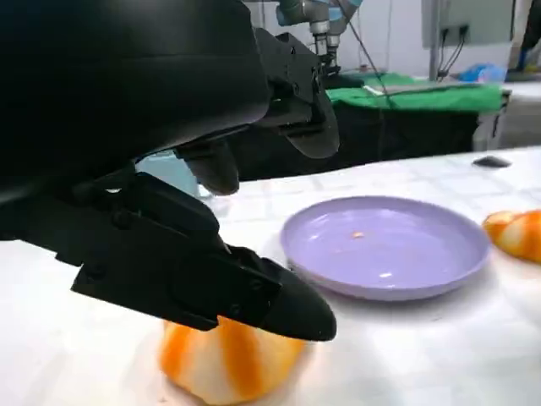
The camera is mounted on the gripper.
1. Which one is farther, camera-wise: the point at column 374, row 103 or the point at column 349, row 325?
point at column 374, row 103
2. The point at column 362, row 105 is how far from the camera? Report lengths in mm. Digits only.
891
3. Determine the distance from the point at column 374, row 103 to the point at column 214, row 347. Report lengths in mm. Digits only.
838
